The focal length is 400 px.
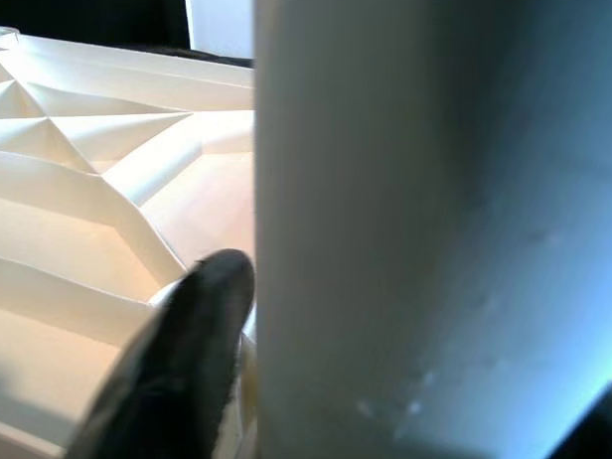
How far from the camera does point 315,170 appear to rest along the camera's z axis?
5.6cm

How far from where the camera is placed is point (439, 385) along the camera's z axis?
2.39 inches

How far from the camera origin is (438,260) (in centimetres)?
5.3

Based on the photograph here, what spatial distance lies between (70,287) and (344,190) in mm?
93

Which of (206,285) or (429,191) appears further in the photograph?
(206,285)

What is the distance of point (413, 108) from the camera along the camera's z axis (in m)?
0.05

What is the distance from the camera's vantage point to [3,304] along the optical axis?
11.9 centimetres

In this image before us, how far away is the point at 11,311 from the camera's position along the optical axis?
0.12 m

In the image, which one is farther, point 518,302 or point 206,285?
point 206,285

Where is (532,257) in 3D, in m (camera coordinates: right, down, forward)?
(0.029, 0.004, 0.050)

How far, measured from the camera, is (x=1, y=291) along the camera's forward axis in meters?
0.12

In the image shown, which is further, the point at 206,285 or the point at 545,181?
the point at 206,285

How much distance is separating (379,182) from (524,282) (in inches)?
0.90

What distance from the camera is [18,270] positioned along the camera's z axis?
4.51 inches

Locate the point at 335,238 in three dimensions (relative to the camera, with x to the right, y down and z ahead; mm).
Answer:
(4, 1, 58)

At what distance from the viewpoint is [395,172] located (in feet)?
0.17

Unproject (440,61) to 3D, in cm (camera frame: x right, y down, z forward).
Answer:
(1.5, -1.9, 4.5)

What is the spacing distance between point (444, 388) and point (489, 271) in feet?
0.07

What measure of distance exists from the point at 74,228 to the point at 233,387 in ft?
0.33

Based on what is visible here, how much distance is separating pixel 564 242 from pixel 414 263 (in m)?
0.02
